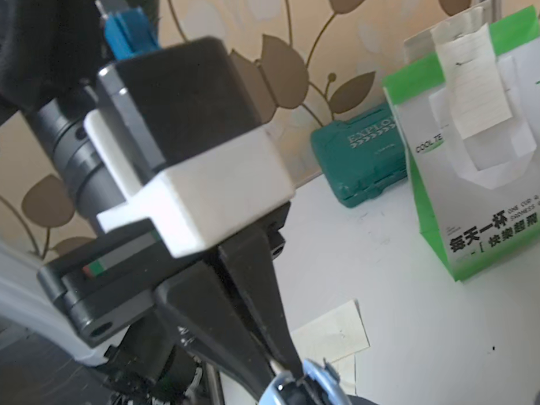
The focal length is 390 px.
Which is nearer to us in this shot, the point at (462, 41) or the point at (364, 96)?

The closer one is the point at (462, 41).

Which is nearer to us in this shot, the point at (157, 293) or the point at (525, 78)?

The closer one is the point at (157, 293).

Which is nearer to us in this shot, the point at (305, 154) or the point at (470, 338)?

The closer one is the point at (470, 338).

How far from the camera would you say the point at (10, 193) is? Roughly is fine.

Estimated at 76 cm.

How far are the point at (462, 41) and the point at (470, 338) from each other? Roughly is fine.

Estimated: 34 cm.

